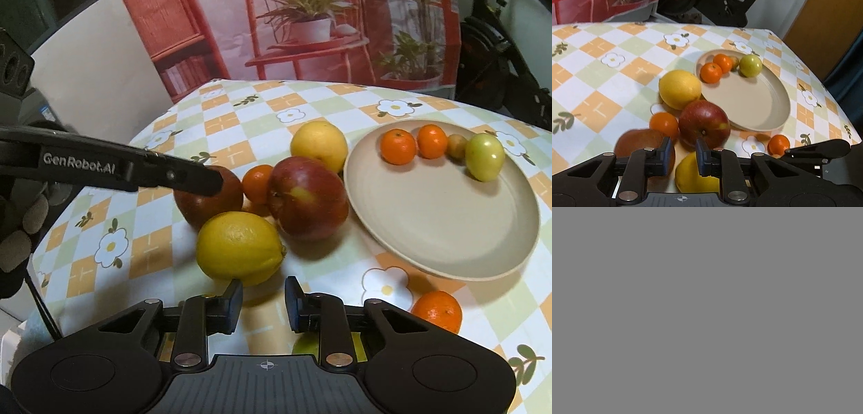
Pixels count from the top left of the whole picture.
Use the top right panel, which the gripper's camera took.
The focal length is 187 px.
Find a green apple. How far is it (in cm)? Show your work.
Position in the image: (750, 65)
Endpoints: (750, 53), (750, 78)
Apparent size = 78 − 53 = 25 px
Physical size ≈ 4.7 cm
Depth = focal length × physical size / apparent size = 187 × 4.7 / 25 = 35.2 cm
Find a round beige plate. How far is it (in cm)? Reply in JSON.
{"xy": [765, 117], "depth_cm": 30.7}
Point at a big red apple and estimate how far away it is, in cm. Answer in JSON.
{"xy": [703, 125], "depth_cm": 20.9}
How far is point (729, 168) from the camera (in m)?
0.084
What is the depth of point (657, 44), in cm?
37.7
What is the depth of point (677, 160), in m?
0.226
